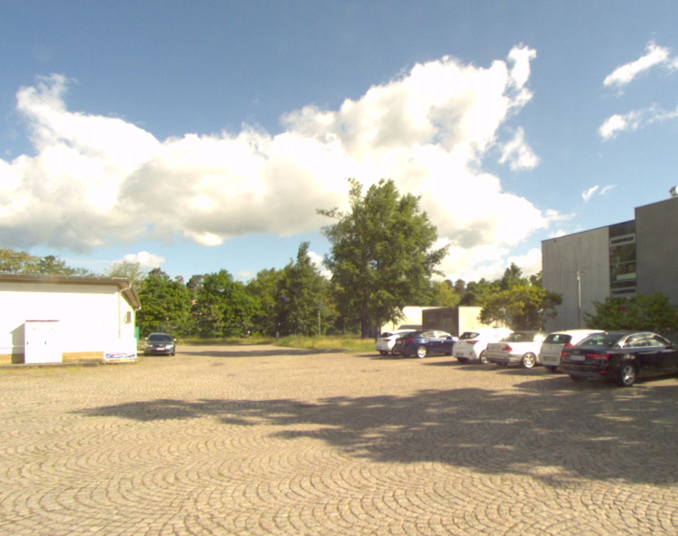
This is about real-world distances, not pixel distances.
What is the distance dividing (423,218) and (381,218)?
8.95ft

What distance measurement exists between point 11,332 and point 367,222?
19.4 m

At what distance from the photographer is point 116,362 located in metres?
25.6

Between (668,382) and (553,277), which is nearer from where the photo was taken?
(668,382)

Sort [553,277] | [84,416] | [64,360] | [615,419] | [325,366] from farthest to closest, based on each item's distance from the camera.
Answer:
[553,277] → [64,360] → [325,366] → [84,416] → [615,419]

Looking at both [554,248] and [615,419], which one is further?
[554,248]

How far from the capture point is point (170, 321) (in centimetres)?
7221

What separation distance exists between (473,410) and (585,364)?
3.58m

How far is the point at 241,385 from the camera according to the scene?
1611 centimetres

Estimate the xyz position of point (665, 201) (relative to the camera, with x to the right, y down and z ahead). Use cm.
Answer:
(1882, -392, 2456)

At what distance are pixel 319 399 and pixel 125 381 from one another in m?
8.78

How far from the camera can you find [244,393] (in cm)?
1428

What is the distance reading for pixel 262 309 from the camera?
77899mm

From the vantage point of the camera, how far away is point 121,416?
427 inches

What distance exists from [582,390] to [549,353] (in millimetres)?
3041

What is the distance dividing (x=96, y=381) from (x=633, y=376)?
1770cm

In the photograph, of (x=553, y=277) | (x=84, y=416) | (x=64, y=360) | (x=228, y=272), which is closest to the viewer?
(x=84, y=416)

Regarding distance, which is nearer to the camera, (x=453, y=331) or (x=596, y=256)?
(x=596, y=256)

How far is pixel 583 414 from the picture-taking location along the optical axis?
8.49 metres

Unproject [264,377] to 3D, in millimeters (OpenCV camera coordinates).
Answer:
(-2626, 4198, 18234)

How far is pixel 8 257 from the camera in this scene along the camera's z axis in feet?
223

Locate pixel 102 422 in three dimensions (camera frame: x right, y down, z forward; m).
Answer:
(-4.62, 3.15, 10.11)

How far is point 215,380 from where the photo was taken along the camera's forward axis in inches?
701
